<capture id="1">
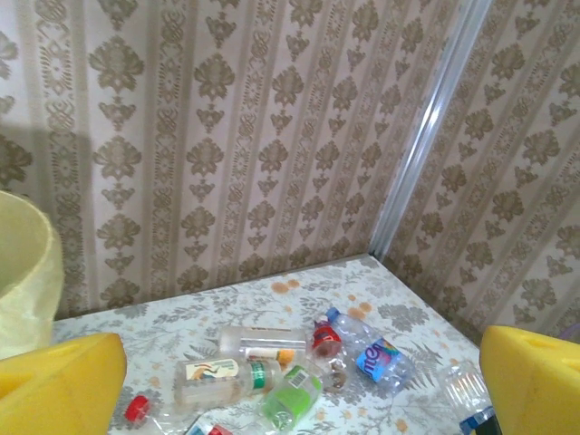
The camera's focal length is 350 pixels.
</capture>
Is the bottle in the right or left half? right
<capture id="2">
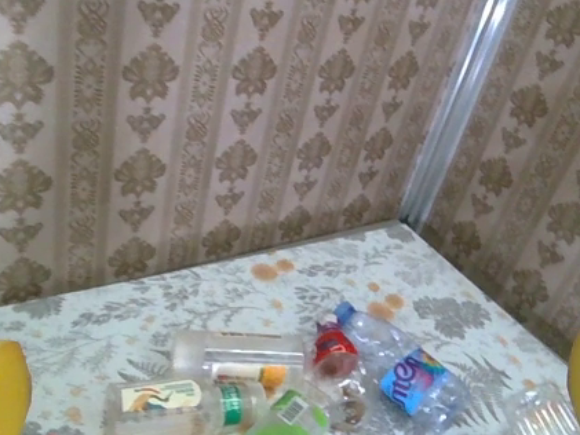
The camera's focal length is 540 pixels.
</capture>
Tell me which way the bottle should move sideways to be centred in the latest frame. left
